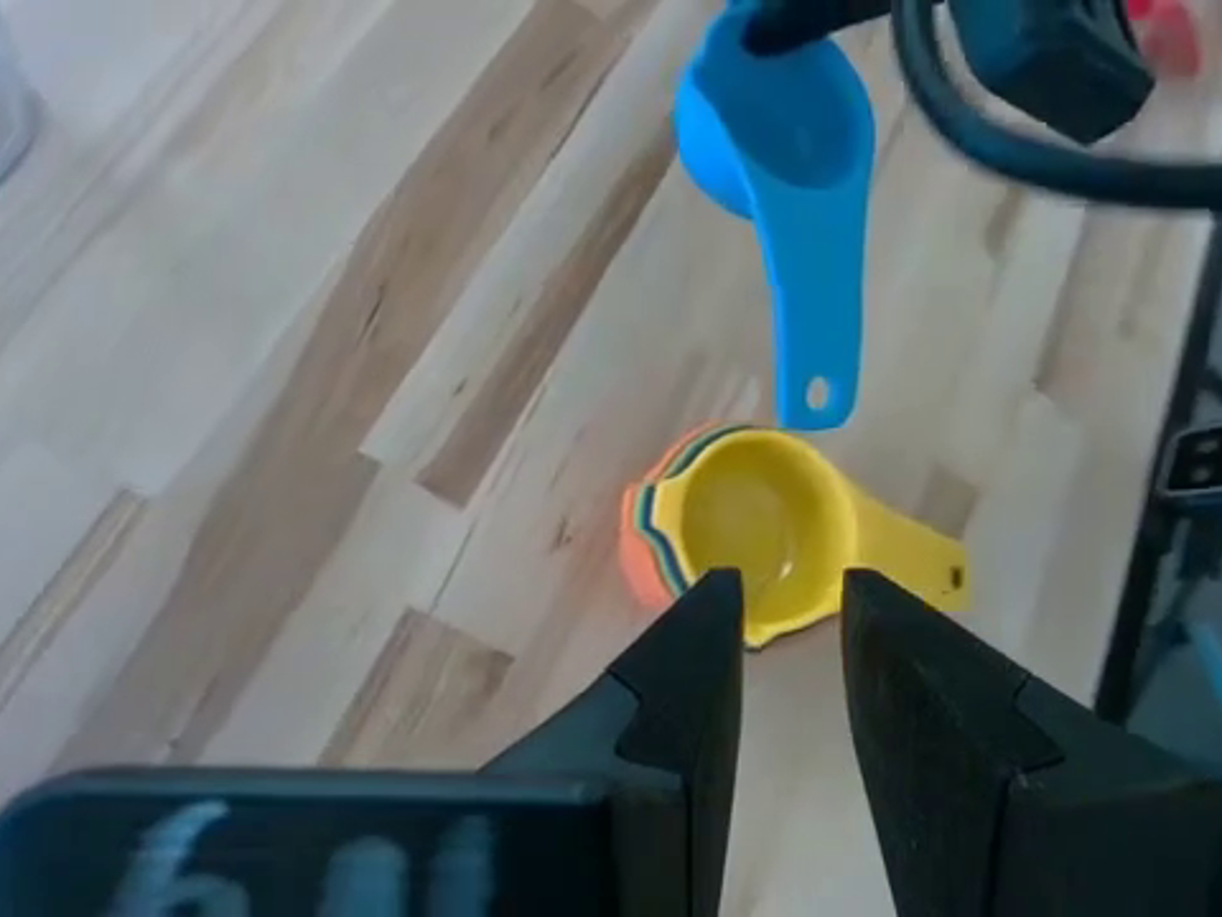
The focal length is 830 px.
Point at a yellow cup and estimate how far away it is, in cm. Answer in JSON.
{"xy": [747, 505], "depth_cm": 31.6}
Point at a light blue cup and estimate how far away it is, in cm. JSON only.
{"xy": [775, 113], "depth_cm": 25.3}
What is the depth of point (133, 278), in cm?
28.5
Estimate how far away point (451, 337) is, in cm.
32.6
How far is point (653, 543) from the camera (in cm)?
28.3
